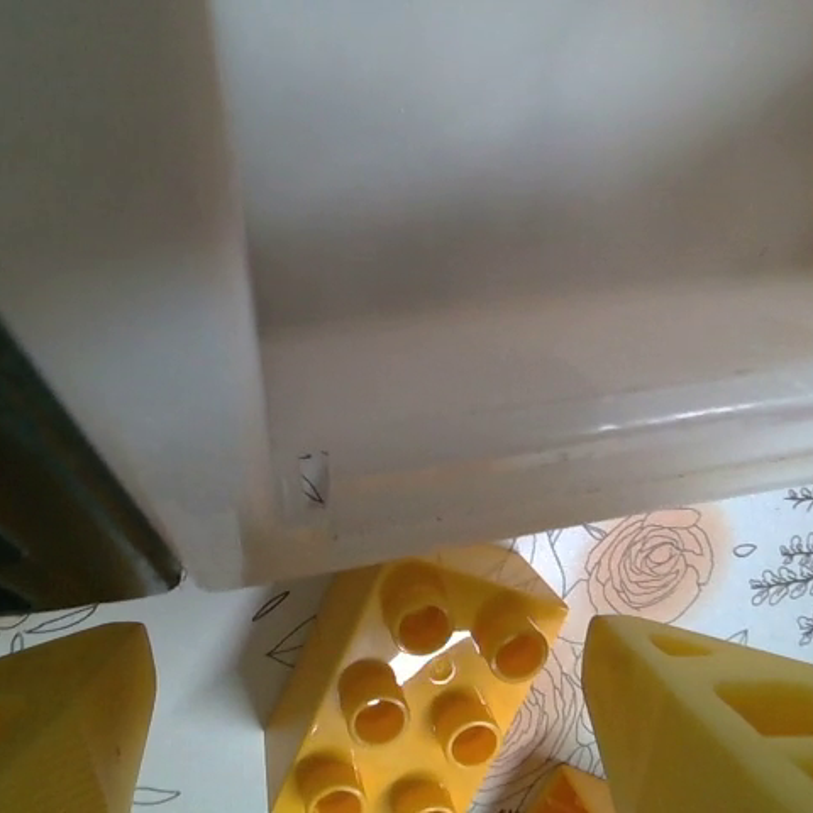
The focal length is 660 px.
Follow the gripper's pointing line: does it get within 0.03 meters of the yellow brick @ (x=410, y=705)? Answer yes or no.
Yes

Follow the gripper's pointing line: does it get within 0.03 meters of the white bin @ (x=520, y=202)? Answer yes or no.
No

